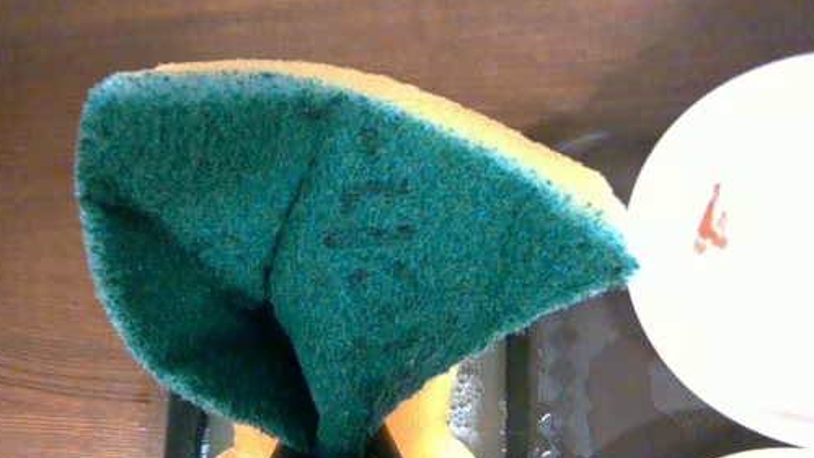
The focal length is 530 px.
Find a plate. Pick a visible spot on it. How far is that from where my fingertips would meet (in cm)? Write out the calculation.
Where the fingertips would meet: pixel (337, 439), depth ≈ 9.5 cm
Plate: pixel (744, 220), depth ≈ 27.9 cm
Ahead = object depth - fingertip depth = 27.9 - 9.5 = 18.4 cm
Right of the fingertips ≈ 21.5 cm
Down from the fingertips ≈ -5.0 cm
Distance = sqrt(ahead^2 + right^2 + down^2) = sqrt(18.4^2 + 21.5^2 + (-5.0)^2) = 28.7 cm
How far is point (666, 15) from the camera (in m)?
0.311
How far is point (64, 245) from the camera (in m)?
0.364
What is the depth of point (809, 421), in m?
0.259
